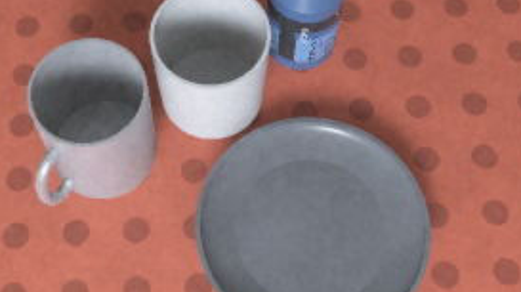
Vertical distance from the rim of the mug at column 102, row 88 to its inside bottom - 4.3 inches
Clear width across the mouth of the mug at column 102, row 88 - 3.3 inches
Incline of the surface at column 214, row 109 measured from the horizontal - 89 deg
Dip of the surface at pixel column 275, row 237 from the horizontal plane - 0 deg
